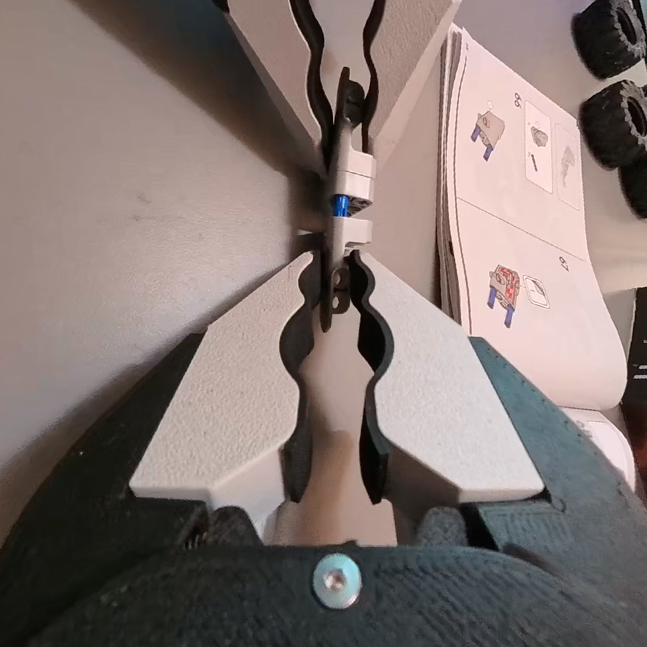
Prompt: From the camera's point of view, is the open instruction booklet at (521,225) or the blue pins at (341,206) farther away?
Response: the open instruction booklet

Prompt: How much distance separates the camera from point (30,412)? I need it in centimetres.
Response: 10.9 centimetres

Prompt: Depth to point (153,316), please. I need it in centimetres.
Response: 12.5 centimetres

